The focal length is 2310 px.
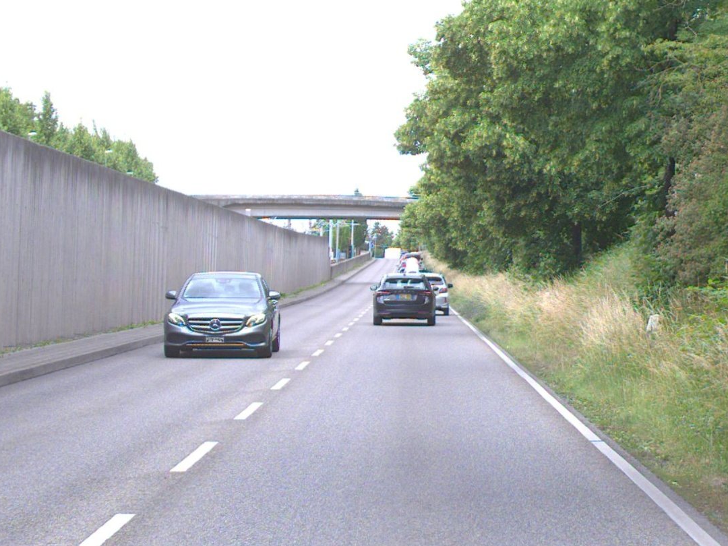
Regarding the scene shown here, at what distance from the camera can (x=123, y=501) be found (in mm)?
15097

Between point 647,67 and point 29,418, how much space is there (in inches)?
592

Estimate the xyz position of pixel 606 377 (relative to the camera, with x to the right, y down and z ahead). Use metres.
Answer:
(3.16, 1.35, 30.02)

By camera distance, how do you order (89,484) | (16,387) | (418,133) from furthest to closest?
(418,133)
(16,387)
(89,484)

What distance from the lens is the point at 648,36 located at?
109ft

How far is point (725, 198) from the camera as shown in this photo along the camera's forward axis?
30.8 metres

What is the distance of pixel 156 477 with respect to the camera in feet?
55.3

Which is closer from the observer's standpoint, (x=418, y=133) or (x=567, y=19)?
(x=567, y=19)

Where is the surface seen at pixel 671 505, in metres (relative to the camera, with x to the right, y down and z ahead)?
(2.00, 1.51, 14.98)

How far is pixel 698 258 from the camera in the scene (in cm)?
3042

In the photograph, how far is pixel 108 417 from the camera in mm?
23359

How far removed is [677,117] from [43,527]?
70.7ft

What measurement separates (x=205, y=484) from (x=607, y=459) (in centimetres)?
391

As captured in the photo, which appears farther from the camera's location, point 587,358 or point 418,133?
point 418,133

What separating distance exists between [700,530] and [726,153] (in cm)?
1721

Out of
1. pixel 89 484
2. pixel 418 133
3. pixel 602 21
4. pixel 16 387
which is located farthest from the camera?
pixel 418 133

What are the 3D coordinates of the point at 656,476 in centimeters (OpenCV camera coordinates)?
(220, 151, 1726)

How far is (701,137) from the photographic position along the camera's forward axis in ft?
106

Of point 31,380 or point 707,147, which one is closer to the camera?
point 31,380

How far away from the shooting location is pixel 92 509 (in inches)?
571

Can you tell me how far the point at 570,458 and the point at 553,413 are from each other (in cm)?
573

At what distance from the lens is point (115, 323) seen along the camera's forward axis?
45.2 m

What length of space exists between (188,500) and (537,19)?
64.9 feet
